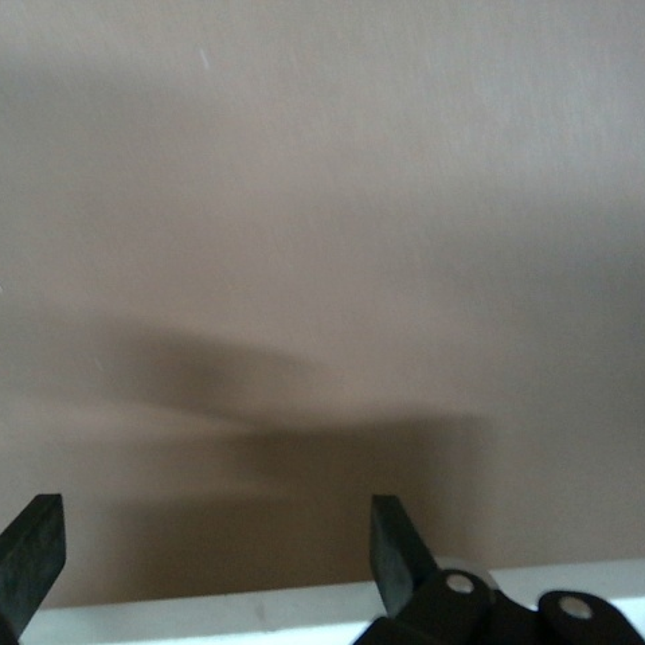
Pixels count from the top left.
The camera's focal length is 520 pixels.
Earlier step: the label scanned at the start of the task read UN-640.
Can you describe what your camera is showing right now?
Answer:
A plain greyish-beige surface with soft shadows fills most of the view, with a pale strip along the bottom and black gripper fingers in the lower corners.
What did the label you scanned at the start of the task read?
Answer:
The label read UN-640.
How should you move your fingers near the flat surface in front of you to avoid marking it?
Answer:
Approach slowly and keep the fingertips from scraping across it.
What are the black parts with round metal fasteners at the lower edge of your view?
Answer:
Part of your gripper
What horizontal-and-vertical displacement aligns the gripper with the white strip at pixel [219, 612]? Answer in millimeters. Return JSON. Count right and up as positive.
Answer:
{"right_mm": 1, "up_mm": -26}
